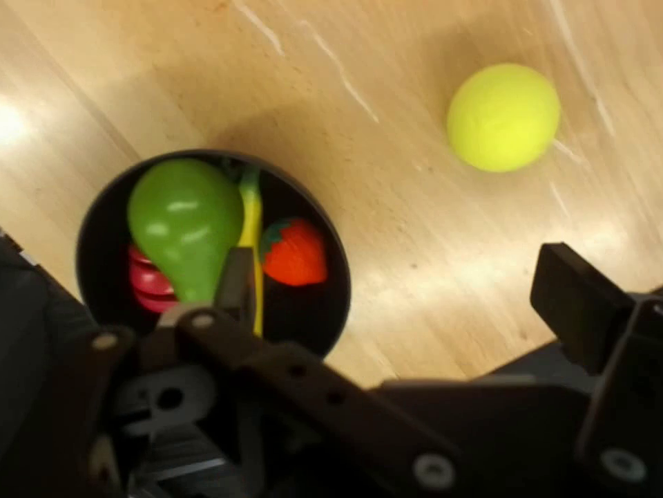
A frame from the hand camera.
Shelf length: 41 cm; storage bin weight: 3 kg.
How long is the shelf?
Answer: 41 cm
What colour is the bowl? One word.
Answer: Black
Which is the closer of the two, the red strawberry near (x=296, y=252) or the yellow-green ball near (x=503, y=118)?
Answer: I'd say the yellow-green ball.
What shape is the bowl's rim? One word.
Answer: Round
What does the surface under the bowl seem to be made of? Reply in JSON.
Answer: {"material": "wood"}
